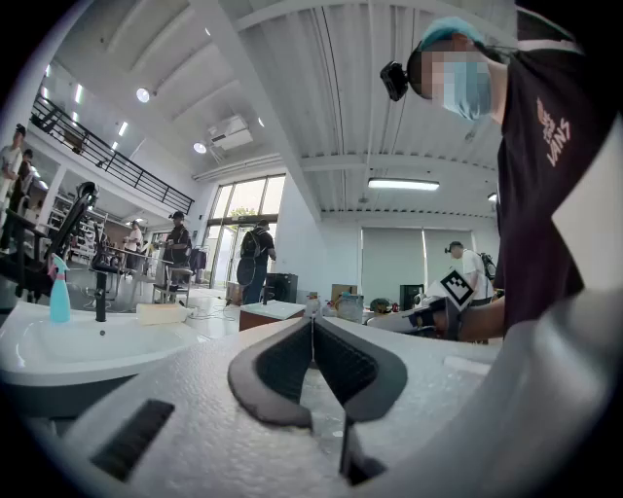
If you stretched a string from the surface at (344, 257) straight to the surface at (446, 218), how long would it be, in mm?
3170
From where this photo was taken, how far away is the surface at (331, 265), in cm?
370.8
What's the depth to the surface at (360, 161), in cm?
197.3
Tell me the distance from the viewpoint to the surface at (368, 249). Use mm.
3667
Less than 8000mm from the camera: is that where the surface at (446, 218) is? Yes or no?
Yes
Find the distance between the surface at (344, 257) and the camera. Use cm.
370.0
